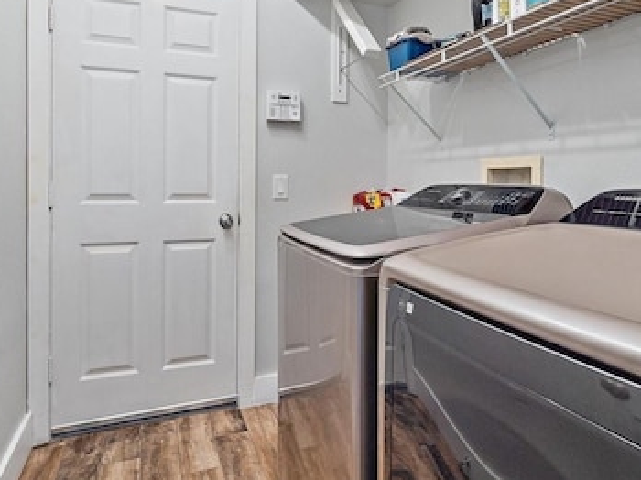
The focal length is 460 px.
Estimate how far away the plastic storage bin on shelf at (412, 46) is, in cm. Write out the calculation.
Opposite edges: (388, 69), (438, 41)
Physical size ≈ 24.1 cm
Apparent size = √((438 - 388)² + (69 - 41)²) = 57 px
Distance = focal length · physical size / apparent size = 460 · 24.1 / 57 = 194.5 cm
